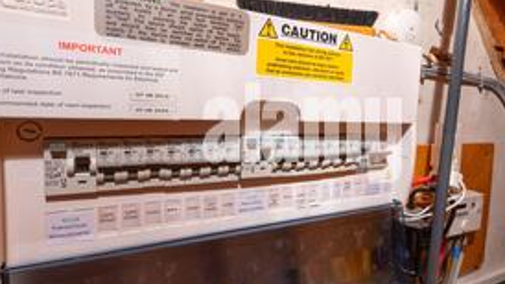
**From the image, estimate how long the wooden plank near x=483, y=185 really is. Tell me briefly.**
About 0.153 metres, I think.

